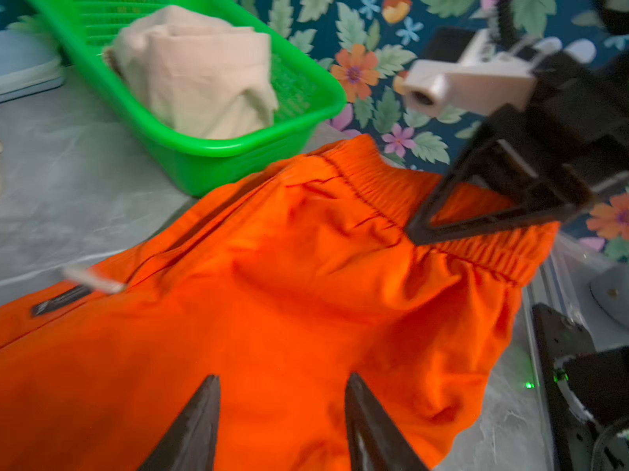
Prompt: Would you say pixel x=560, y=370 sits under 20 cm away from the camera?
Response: No

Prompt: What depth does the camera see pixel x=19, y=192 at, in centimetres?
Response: 22.0

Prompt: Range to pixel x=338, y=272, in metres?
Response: 0.194

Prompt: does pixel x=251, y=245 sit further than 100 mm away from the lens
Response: Yes

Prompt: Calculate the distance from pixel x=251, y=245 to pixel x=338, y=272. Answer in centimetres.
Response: 7.3

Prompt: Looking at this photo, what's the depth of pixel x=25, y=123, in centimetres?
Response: 26.3

